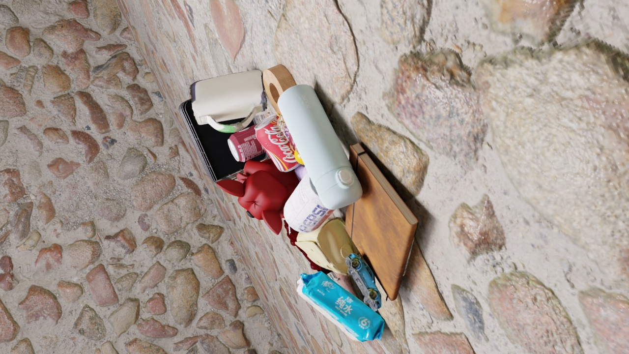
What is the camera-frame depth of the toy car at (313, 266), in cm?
104.5
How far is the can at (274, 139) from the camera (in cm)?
88.6
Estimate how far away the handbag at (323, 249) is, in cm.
90.1
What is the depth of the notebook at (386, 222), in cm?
72.5
